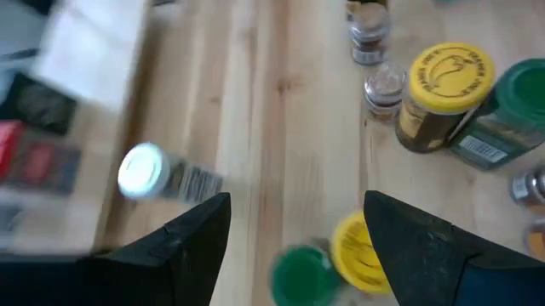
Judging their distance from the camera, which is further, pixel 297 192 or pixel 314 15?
pixel 314 15

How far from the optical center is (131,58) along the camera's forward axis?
391 millimetres

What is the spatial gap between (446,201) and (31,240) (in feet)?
1.593

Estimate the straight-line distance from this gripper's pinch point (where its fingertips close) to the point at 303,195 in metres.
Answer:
0.194

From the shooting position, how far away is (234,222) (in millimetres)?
318

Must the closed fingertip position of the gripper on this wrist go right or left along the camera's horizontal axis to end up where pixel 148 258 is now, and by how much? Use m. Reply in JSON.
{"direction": "left", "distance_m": 0.036}

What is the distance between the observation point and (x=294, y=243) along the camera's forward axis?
289mm

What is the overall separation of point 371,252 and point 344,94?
203 millimetres

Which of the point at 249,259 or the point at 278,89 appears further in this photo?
the point at 278,89

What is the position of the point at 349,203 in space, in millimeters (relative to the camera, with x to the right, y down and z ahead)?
(77, 50, 283)

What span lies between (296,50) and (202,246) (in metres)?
0.336

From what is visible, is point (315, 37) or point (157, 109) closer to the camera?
point (315, 37)

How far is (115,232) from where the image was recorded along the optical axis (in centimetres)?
36.1

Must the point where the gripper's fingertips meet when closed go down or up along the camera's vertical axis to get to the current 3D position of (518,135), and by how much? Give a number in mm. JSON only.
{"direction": "up", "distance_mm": 32}

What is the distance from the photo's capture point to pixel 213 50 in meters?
0.406

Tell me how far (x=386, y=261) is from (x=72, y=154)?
1.199 feet

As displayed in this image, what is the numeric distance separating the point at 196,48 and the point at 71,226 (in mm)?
294

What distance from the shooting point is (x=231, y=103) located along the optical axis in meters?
0.368

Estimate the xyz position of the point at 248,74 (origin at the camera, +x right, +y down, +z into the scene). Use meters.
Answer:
(-0.035, -0.110, 0.374)

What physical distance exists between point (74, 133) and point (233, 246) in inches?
10.66

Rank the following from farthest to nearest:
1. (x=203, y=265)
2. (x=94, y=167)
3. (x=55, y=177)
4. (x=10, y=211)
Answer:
(x=10, y=211)
(x=94, y=167)
(x=55, y=177)
(x=203, y=265)

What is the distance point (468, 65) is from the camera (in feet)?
0.586

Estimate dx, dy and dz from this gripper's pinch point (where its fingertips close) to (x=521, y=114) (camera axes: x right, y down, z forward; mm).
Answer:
(145, -45, 61)

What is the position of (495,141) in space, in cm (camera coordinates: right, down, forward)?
(16.5, -1.0, 20.3)

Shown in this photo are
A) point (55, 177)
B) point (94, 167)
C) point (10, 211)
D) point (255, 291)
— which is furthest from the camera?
point (10, 211)

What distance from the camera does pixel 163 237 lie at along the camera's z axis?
0.222ft

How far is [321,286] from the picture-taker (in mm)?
171
